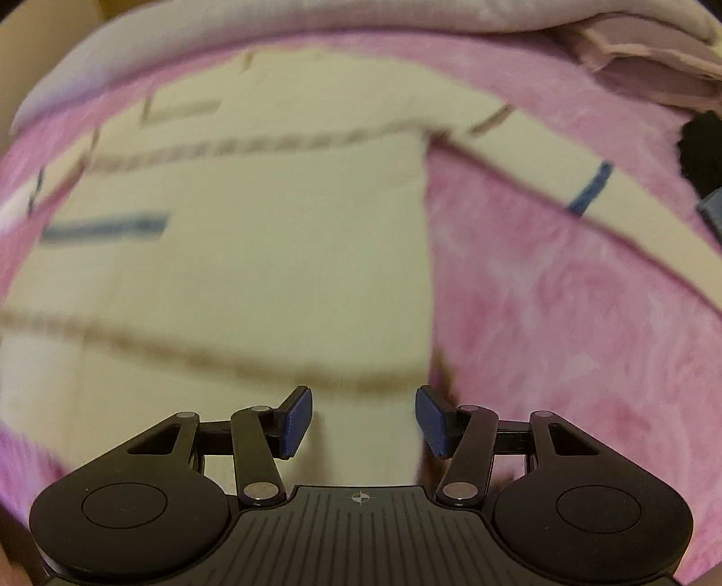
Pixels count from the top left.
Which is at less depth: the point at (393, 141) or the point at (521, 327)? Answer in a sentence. The point at (521, 327) is closer to the camera.
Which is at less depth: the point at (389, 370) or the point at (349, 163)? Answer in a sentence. The point at (389, 370) is closer to the camera.
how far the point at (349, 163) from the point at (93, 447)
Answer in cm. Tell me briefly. Estimated: 30.7 cm.
